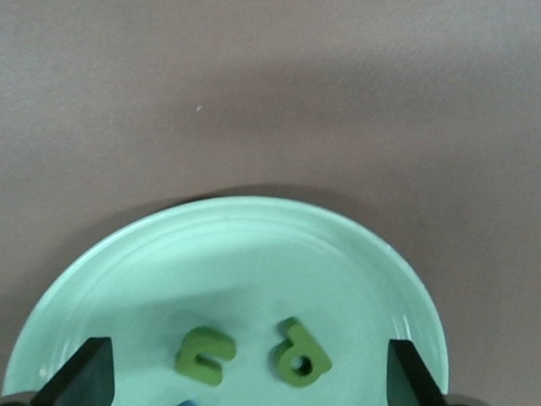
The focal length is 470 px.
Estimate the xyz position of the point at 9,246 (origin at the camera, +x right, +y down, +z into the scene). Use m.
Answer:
(-0.116, 0.019, 0.208)

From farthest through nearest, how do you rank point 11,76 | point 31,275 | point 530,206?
point 530,206 → point 31,275 → point 11,76

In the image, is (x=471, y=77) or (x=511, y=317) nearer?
(x=471, y=77)

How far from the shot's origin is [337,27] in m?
0.205

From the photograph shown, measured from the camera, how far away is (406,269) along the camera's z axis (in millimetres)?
205

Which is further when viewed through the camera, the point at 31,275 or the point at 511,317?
the point at 511,317

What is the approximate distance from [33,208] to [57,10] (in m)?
0.085

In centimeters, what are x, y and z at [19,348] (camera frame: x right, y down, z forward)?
(-10.1, 5.9, 19.0)

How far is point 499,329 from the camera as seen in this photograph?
0.255m

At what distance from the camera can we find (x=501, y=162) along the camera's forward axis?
0.232 meters

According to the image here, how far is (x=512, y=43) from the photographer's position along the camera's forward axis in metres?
0.219

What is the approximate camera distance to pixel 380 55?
0.211 meters

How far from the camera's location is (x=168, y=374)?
228 millimetres

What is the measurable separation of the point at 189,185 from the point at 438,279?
136 mm

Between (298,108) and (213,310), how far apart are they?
0.103 m

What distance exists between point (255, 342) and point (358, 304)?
0.177 feet

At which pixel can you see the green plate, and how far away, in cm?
[241, 257], 21.7 cm

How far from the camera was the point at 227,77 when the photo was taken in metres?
0.204
